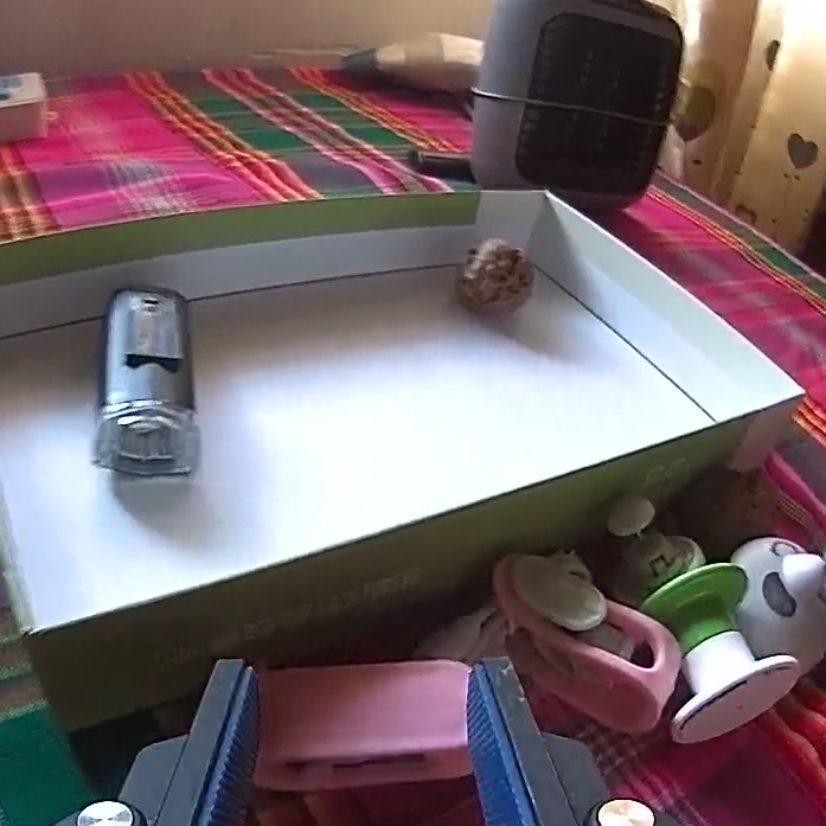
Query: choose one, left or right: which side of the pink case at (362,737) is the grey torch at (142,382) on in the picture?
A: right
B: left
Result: B
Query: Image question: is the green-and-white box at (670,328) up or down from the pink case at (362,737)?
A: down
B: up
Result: B
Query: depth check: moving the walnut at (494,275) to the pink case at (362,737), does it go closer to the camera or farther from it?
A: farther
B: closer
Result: B
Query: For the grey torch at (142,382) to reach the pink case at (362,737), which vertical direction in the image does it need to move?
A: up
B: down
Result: B
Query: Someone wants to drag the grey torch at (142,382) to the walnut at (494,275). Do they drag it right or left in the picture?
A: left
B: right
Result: B
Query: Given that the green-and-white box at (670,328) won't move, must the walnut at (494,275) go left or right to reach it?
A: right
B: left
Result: A
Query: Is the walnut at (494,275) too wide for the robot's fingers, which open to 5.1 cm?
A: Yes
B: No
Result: B
